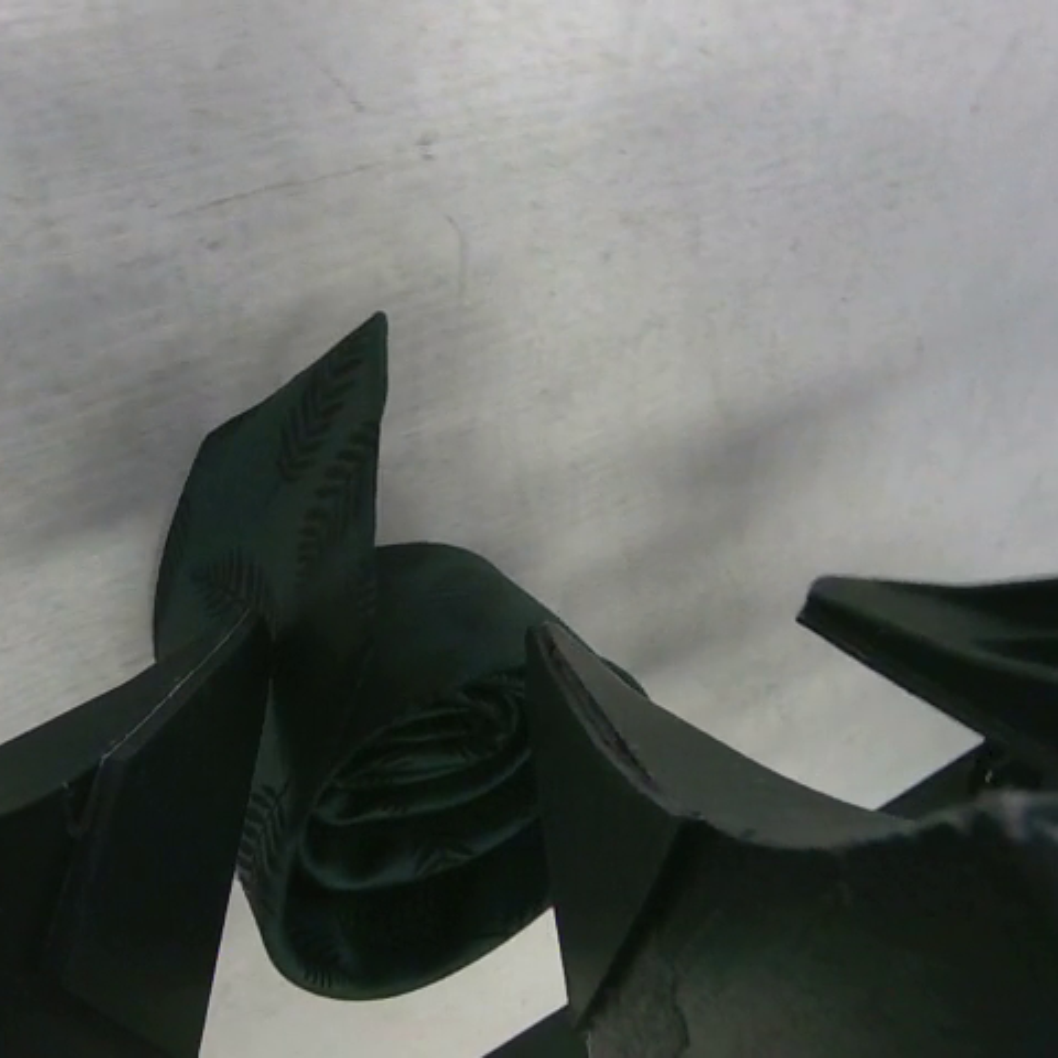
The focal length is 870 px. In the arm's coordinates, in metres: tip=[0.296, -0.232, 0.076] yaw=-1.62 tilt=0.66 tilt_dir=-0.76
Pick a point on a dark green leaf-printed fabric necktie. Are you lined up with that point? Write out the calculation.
Dark green leaf-printed fabric necktie: pixel (391, 865)
Going straight down, the gripper lands at: (380, 624)
Gap right in the picture ≈ 0.004 m
Gap up in the picture ≈ -0.065 m
Picture right, in the arm's axes = (cos(yaw), sin(yaw)) = (cos(-1.62), sin(-1.62)) = (-0.049, -0.999)
Picture up, in the arm's axes = (-sin(yaw), cos(yaw)) = (0.999, -0.049)
Move = gap right × picture right + gap up × picture up = 0.004 × (-0.049, -0.999) + (-0.065) × (0.999, -0.049) = (-0.065, -0.001) m
Goal = tip + move = (0.296, -0.232) + (-0.065, -0.001) = (0.231, -0.233) m
Distance to move = √((-0.065)² + (-0.001)²) = 0.065 m
Lined up (within 0.02 m)? 0.065 ≥ 0.02, so no
